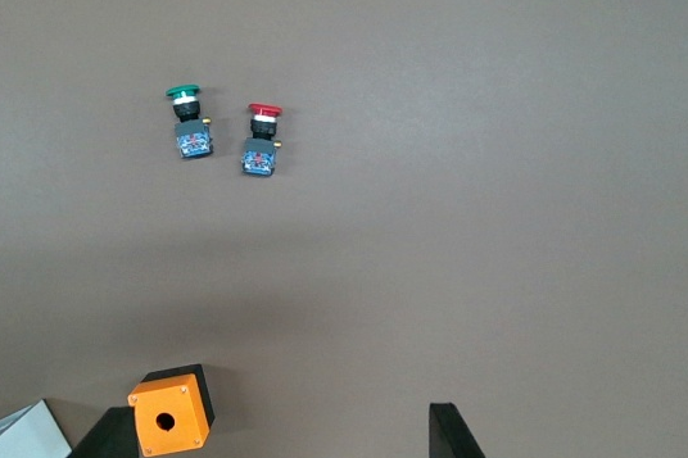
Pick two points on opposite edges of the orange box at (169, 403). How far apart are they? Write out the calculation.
True span ≈ 9.7 cm
Edge pixels: (162, 371), (181, 451)
Span in pixels = sqrt((181 - 162)^2 + (451 - 371)^2) = 82 px
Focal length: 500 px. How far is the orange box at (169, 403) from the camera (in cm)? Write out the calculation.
Distance = focal length * true span / span in pixels = 500 * 9.7 / 82 = 59.1 cm
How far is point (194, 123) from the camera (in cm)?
55.2
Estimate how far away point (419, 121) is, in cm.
57.0
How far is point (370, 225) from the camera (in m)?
0.59
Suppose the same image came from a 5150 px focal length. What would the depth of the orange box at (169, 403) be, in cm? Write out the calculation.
Distance = focal length * true span / span in pixels = 5150 * 9.7 / 82 = 609.2 cm
